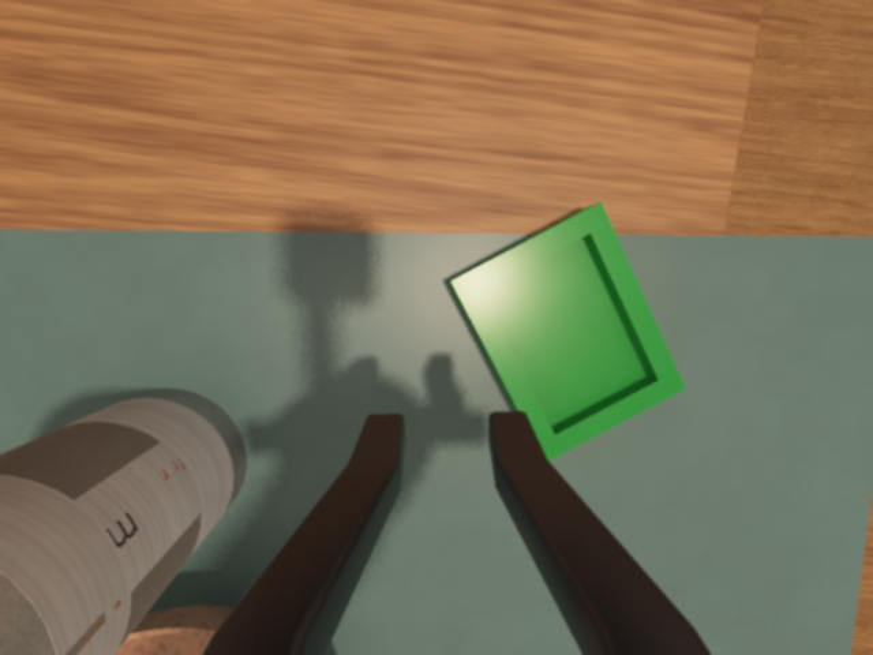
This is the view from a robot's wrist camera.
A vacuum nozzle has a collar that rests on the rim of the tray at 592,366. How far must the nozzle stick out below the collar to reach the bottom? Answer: 0.008 m.
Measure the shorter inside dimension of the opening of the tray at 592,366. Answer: 0.049 m.
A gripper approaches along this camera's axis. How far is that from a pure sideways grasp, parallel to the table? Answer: 82 degrees.
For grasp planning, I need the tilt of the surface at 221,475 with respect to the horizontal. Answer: 90 degrees.
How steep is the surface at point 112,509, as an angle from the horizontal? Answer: 90 degrees.
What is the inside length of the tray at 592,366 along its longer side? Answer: 0.068 m.
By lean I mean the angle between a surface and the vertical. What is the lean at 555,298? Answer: 90 degrees.
